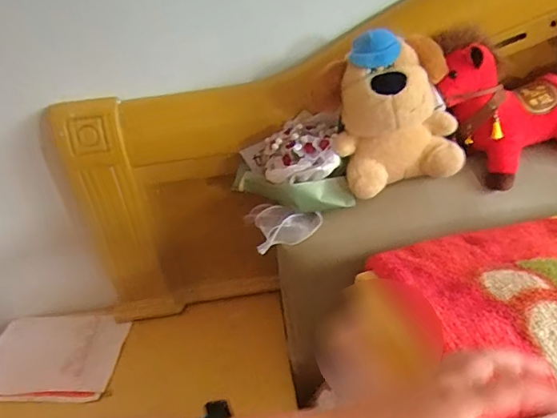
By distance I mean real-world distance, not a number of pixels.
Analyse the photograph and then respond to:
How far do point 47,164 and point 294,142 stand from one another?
45.4 cm

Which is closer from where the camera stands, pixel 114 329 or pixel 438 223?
pixel 438 223

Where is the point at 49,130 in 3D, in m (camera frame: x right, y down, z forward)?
(-0.368, -0.127, 0.737)

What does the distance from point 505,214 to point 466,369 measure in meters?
0.43

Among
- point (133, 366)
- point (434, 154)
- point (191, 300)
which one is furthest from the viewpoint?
point (191, 300)

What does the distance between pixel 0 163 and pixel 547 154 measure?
955 mm

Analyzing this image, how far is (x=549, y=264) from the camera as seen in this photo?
54.0cm

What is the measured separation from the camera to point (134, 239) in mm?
887

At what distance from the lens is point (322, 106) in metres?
0.70

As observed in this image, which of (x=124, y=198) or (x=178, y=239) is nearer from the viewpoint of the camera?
(x=124, y=198)

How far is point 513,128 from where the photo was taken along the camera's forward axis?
0.69 m

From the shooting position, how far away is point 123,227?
2.843 feet

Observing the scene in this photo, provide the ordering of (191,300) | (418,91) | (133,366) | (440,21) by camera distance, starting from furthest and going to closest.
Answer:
(191,300) > (133,366) > (440,21) > (418,91)

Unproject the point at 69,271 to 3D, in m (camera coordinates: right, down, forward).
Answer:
(-0.439, 0.132, 0.962)

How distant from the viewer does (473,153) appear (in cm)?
69.4

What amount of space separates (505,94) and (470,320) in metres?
0.38

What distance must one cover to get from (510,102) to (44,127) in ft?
2.38

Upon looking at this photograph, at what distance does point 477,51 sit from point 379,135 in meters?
0.17

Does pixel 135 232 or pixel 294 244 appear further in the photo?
pixel 135 232

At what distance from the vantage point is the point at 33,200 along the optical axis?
894 millimetres

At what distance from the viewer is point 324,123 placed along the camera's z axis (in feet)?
2.33

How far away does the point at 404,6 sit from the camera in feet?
2.31

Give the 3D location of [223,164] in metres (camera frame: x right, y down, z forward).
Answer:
(-0.092, -0.074, 0.767)
